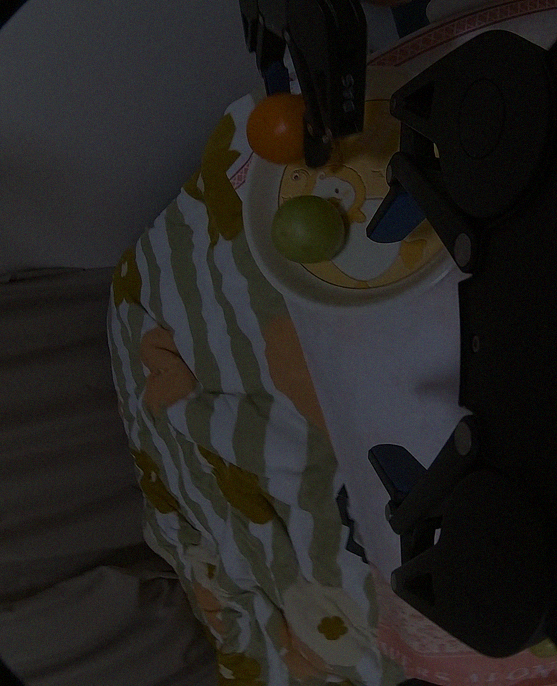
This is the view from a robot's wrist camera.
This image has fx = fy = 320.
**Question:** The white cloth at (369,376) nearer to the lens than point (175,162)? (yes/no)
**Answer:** yes

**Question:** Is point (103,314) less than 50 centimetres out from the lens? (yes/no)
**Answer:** no

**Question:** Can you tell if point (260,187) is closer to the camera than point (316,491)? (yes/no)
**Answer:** yes

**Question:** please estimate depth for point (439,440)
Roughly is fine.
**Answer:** About 21 centimetres.

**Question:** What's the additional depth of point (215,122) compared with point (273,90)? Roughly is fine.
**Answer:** 47 centimetres.

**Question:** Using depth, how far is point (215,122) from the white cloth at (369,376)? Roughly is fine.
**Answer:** About 78 centimetres apart.

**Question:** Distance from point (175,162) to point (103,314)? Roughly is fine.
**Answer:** It comes to 77 centimetres.

